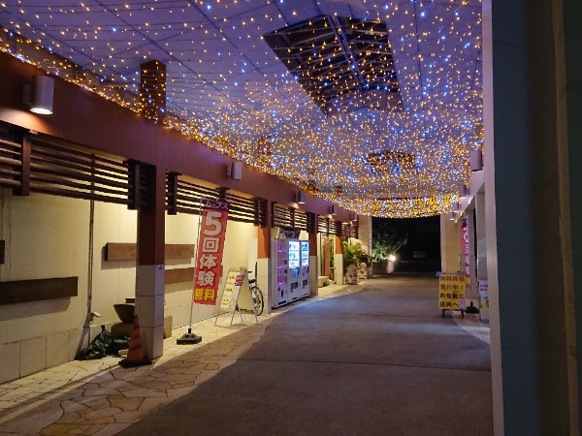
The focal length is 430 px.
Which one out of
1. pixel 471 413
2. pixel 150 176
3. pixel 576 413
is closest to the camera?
pixel 576 413

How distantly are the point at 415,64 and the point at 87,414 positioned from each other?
6.56 metres

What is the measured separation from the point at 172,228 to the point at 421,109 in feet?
19.2

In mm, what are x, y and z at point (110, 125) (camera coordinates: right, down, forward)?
(-2462, -1268, 6116)

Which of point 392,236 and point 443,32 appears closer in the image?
point 443,32

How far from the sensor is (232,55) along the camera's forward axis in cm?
688

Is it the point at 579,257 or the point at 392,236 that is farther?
the point at 392,236

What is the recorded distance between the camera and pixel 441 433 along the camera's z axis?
373 cm

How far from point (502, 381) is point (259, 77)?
6609 millimetres

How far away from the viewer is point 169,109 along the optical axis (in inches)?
363

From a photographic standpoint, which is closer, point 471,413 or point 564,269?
point 564,269

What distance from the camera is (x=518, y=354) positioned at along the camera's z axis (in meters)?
2.14

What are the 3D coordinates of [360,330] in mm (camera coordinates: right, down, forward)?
(1399, 2265, 8620)

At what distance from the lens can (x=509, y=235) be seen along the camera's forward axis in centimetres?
220

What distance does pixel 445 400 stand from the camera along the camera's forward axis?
14.9ft

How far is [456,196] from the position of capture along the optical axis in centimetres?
1660

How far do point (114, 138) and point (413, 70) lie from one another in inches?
190

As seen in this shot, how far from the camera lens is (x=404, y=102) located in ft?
28.3

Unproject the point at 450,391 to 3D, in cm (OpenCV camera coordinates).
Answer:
(182, 198, 482)

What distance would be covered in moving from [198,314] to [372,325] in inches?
158

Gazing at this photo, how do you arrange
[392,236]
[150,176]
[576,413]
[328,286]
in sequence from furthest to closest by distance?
[392,236] → [328,286] → [150,176] → [576,413]

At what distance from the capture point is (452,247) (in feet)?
71.0

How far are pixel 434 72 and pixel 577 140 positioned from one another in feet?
18.9
